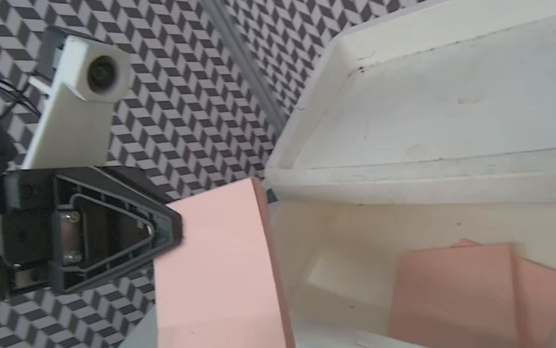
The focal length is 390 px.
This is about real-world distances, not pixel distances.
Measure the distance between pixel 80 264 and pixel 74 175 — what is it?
4.8 centimetres

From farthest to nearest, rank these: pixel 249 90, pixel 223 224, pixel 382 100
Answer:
pixel 249 90
pixel 382 100
pixel 223 224

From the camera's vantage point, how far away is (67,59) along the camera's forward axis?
0.228m

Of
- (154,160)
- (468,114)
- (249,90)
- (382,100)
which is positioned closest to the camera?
(468,114)

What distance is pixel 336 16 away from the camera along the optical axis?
64.2 centimetres

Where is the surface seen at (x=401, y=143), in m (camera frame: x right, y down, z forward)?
(0.088, -0.021, 0.279)

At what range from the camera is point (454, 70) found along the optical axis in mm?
314

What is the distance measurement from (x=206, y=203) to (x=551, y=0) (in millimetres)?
295

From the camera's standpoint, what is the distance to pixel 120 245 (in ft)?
0.734

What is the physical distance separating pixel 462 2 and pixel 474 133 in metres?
0.143

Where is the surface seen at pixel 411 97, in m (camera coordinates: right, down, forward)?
(0.109, -0.058, 0.318)

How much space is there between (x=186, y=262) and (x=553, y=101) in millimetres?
227

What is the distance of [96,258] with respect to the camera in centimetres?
22.4

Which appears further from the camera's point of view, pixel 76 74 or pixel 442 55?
pixel 442 55

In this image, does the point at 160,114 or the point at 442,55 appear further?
the point at 160,114

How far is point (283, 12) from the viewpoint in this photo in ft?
2.301

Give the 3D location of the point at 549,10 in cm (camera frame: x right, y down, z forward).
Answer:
(20.8, -11.8, 30.1)

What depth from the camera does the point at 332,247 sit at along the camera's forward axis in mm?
350

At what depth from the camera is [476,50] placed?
0.320 metres

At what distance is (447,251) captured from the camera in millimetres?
273

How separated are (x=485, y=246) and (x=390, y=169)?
0.081 m

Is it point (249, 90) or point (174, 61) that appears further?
point (249, 90)

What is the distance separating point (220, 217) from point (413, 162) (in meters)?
0.124
